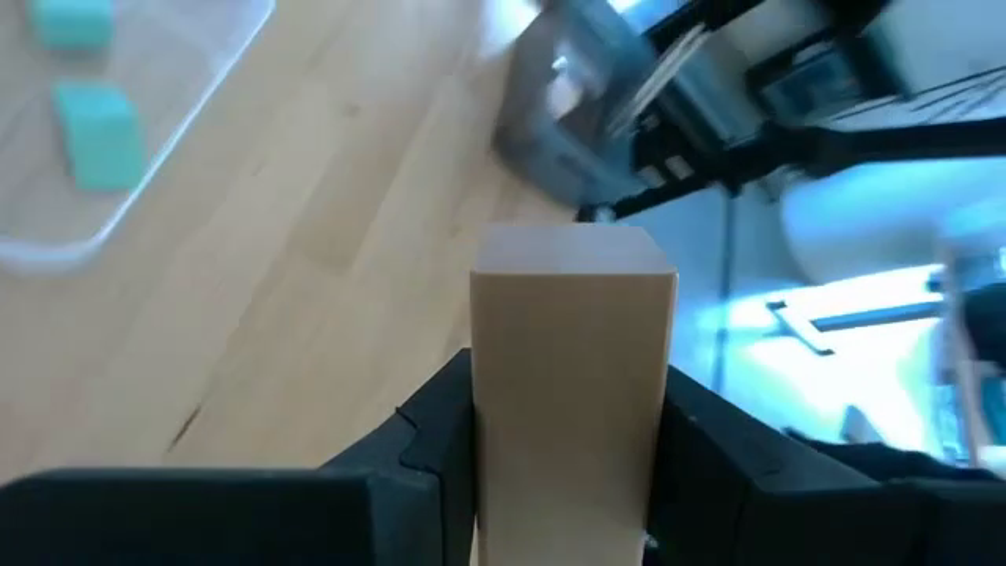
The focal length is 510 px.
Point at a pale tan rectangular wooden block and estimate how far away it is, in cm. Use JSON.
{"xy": [574, 283], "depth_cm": 7.5}
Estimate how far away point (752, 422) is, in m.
0.07
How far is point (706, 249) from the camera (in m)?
2.59
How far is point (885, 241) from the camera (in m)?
2.89
